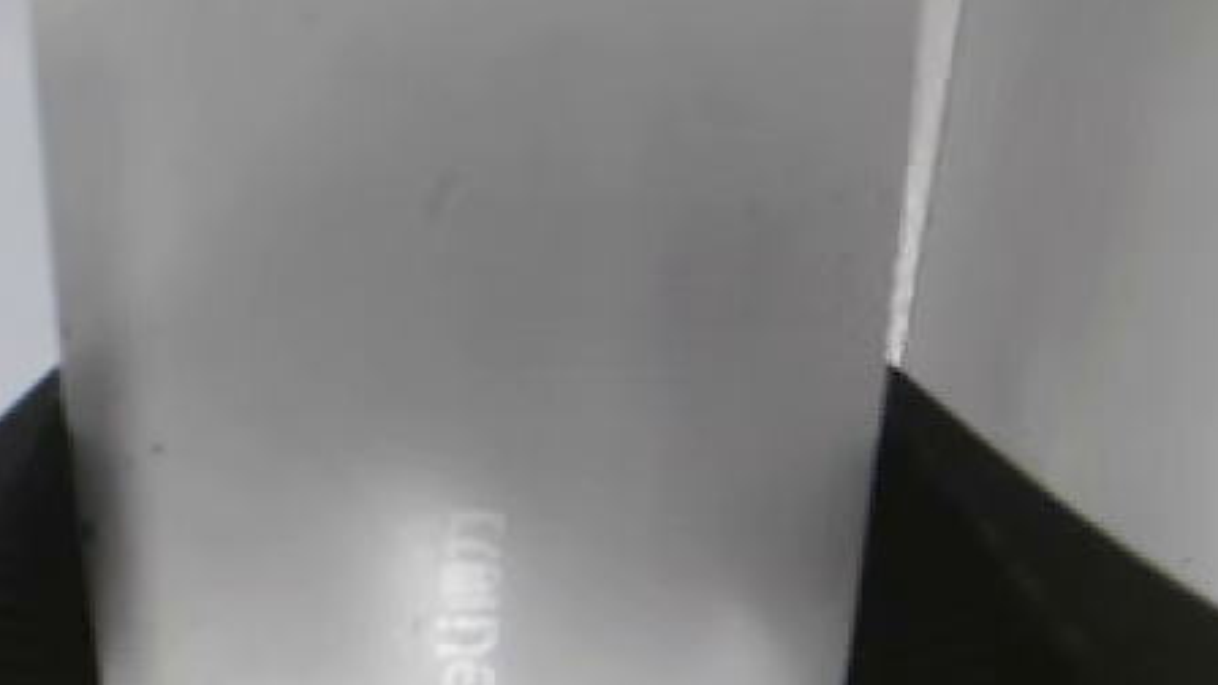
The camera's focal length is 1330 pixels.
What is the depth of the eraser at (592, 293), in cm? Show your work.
Actual size ≈ 6.1 cm
Endpoints: (58, 293), (887, 293)
Apparent size = 887 - 58 = 829 px
Depth = focal length × actual size / apparent size = 1330 × 6.1 / 829 = 9.8 cm
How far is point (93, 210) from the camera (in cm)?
9.6
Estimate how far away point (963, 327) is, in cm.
19.3
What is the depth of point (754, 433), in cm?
10.2
